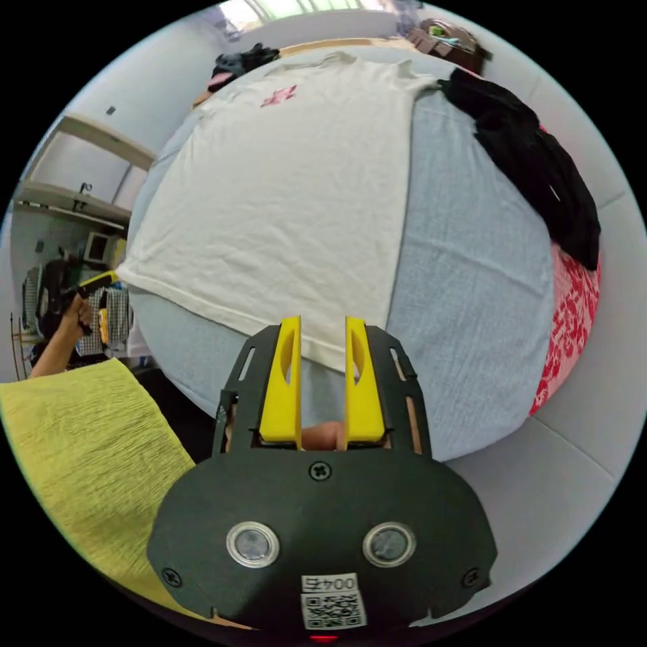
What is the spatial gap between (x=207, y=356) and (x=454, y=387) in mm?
445

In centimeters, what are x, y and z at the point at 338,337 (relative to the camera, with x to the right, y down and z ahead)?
(2.1, 1.4, 27.8)

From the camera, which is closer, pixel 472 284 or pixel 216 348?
pixel 472 284

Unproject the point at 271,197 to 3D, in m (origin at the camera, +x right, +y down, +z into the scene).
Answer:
(-0.100, -0.245, 0.295)

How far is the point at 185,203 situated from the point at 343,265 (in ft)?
1.51

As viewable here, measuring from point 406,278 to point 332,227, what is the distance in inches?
5.49

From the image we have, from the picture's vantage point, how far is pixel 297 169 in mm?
282

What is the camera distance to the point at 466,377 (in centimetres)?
23.8

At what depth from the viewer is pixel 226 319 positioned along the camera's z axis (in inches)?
12.46

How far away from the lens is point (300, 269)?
11.32 inches

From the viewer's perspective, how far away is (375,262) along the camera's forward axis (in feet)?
0.87

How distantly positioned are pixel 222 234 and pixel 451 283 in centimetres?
42.3

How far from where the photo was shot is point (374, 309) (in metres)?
0.27

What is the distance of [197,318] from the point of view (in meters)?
0.33

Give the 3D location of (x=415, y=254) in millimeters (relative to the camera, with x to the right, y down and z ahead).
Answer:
(138, -111, 251)

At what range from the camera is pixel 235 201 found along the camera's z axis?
0.31m

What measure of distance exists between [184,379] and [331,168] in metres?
0.53

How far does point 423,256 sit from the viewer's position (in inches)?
9.76

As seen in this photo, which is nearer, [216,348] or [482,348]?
[482,348]

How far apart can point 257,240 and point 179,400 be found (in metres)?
0.39
